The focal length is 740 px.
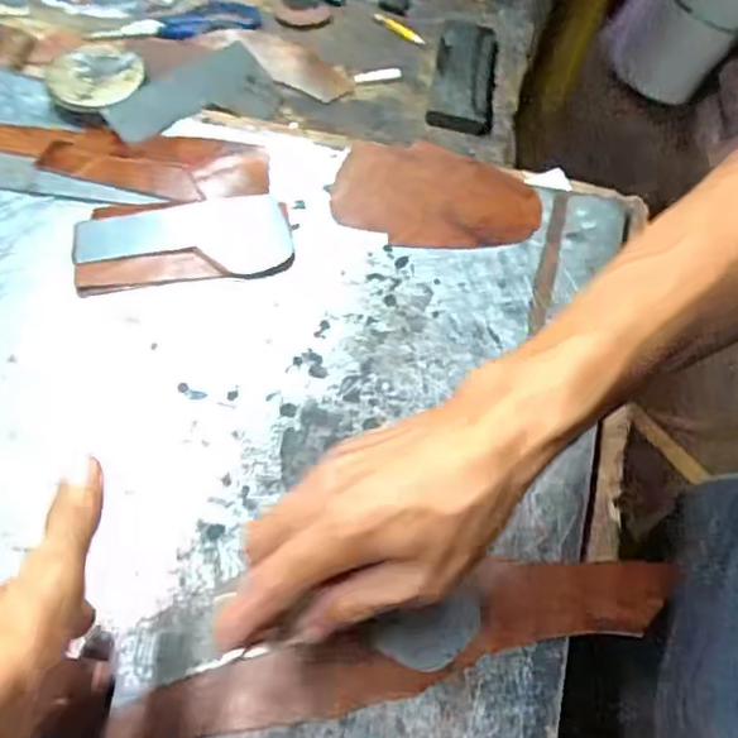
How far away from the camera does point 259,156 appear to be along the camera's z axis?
0.56 metres

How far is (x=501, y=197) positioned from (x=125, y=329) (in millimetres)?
282

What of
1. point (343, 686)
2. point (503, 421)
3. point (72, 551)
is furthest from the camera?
point (343, 686)

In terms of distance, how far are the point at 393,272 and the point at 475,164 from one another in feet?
0.40

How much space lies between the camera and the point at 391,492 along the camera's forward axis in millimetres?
297

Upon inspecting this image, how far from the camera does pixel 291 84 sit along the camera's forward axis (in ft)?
2.13

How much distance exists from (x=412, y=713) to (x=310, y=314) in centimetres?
25.1

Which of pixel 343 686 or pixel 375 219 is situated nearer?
pixel 343 686

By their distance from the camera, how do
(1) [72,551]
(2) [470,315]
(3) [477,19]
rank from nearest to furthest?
(1) [72,551] → (2) [470,315] → (3) [477,19]

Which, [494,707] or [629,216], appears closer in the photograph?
[494,707]

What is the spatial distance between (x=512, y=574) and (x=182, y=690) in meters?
0.18

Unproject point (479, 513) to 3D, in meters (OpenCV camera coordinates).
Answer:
(0.044, 0.058, 0.294)

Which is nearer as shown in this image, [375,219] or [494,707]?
[494,707]

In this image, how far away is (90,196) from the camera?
53.2 cm

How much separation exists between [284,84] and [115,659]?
48.7 cm

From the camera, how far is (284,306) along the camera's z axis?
0.49 metres

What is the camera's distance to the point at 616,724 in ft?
1.47

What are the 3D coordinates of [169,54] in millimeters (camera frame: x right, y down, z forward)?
(-178, -281, 658)

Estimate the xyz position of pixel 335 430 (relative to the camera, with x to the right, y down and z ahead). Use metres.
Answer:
(-0.020, 0.037, 0.447)

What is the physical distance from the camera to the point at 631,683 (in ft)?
1.48

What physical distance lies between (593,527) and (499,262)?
0.636 feet

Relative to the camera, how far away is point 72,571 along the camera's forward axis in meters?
0.27

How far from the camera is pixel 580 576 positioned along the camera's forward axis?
40.5 centimetres
